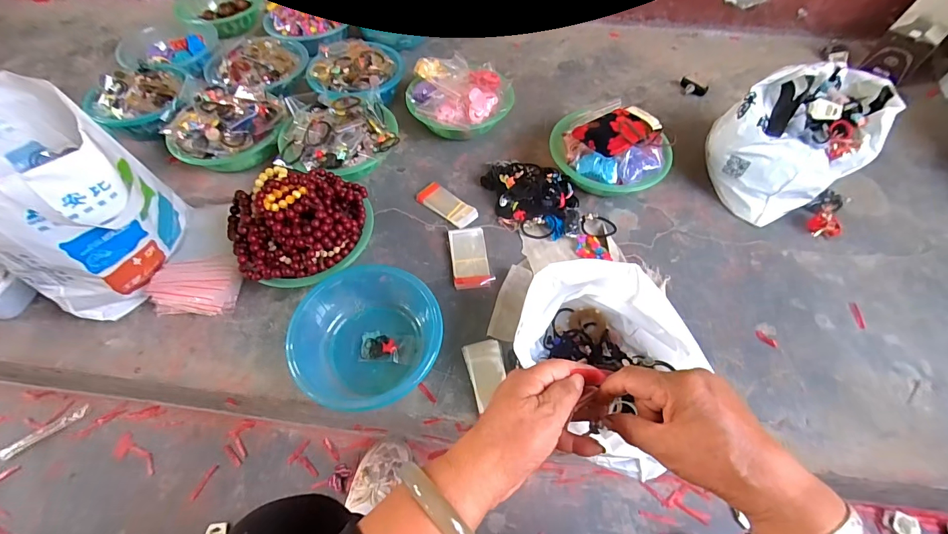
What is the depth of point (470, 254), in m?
0.737
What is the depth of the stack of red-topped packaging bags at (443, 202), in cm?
81.3
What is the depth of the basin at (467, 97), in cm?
92.7
